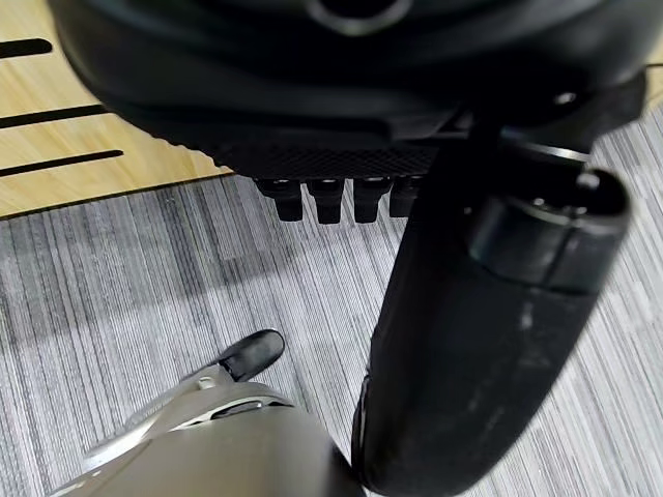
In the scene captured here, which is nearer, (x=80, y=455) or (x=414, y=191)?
(x=414, y=191)

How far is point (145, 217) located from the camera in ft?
1.936

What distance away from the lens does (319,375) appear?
60.4 cm

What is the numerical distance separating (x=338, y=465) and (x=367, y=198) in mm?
108

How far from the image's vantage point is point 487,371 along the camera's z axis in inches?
2.12

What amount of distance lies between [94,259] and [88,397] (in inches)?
9.17

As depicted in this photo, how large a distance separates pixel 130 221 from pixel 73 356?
248mm

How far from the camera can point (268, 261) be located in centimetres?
62.6

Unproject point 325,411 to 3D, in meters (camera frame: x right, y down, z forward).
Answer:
(-0.042, 0.280, 0.594)

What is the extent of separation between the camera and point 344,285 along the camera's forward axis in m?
0.655

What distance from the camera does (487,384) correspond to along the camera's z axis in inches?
2.14

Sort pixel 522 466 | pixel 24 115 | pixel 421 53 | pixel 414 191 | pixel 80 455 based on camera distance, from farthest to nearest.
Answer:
pixel 522 466, pixel 80 455, pixel 24 115, pixel 414 191, pixel 421 53

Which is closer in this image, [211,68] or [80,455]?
[211,68]

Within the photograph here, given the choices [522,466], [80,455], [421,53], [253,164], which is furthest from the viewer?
[522,466]

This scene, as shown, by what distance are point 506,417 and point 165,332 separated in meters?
0.624

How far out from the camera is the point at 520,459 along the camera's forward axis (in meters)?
0.663

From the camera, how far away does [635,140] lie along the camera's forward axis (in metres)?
1.017

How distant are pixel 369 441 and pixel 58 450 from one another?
67.3 cm

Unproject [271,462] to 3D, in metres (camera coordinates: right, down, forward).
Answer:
(-0.023, 0.061, 0.097)

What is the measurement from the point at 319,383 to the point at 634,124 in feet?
4.255

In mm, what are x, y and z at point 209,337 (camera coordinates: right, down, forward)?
(-253, 135, 574)

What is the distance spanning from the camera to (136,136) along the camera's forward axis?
0.398 m

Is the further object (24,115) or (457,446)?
(24,115)
